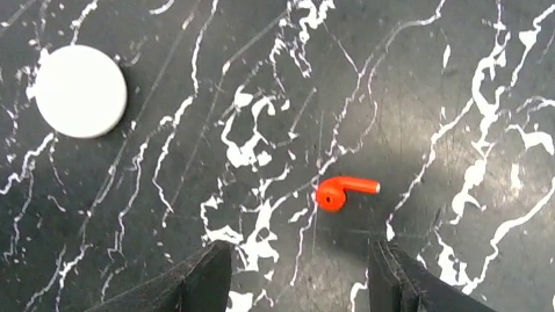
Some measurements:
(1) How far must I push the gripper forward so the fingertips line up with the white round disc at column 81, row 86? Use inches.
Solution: 4.9 inches
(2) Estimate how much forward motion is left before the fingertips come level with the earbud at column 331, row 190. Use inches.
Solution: 2.7 inches
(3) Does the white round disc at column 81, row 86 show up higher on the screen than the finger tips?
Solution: yes
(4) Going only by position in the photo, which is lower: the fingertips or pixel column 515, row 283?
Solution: pixel column 515, row 283
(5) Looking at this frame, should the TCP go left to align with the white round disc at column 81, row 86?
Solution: yes
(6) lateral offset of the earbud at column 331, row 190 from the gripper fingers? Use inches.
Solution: right by 0.5 inches
